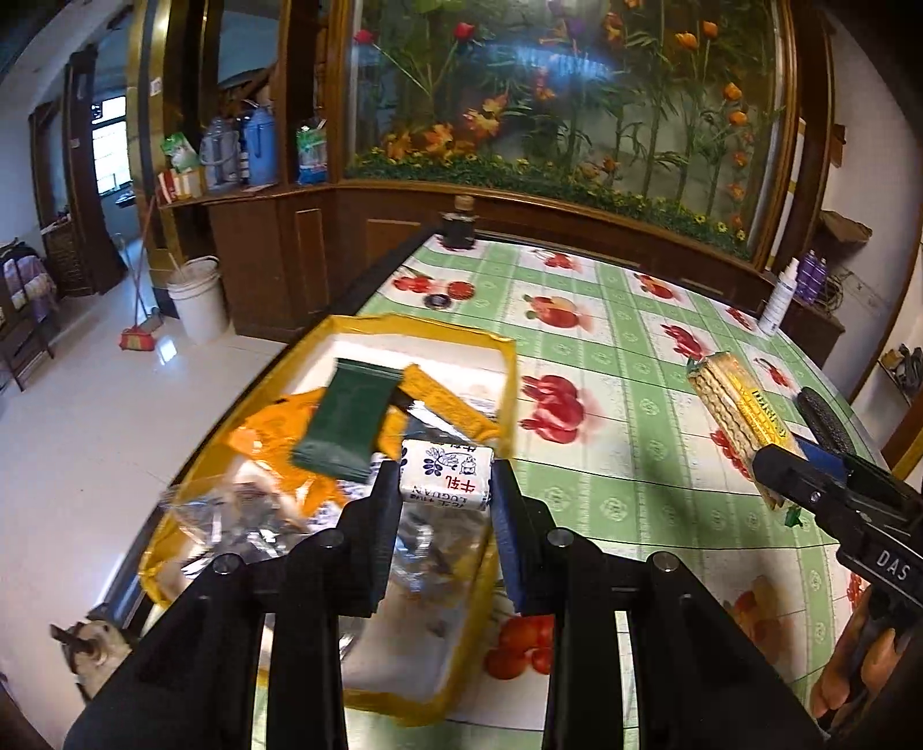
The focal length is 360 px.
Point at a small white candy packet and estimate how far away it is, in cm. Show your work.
Position in the image: (447, 474)
Endpoints: (442, 506), (448, 443)
Size in pixels = √((448 − 442)² + (506 − 443)²) = 63 px
Real size ≈ 2.1 cm
Depth = focal length × real size / size in pixels = 360 × 2.1 / 63 = 12.0 cm
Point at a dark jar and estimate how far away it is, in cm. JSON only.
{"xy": [458, 228], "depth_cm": 58.1}
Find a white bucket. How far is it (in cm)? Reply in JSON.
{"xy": [199, 296], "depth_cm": 142.9}
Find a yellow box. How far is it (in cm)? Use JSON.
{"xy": [415, 329], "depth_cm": 32.9}
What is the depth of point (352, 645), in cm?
15.0
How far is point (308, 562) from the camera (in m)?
0.07
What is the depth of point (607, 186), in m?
1.09
